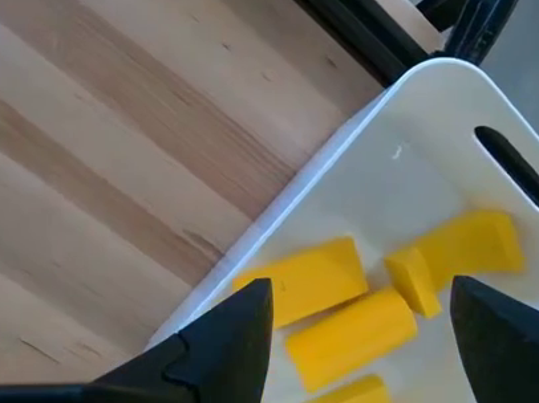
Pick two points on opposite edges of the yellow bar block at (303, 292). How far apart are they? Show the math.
Real size ≈ 3.0 cm
Edges: (290, 256), (311, 313)
Size in the image = sqrt((311 - 290)^2 + (313 - 256)^2) = 61 px
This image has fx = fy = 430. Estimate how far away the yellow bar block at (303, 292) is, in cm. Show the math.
Depth = focal length * real size / size in the image = 430 * 3.0 / 61 = 21.1 cm
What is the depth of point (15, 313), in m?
0.197
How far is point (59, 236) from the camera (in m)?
0.198
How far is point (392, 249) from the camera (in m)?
0.236
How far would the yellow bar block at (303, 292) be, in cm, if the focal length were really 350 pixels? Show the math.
Depth = focal length * real size / size in the image = 350 * 3.0 / 61 = 17.2 cm
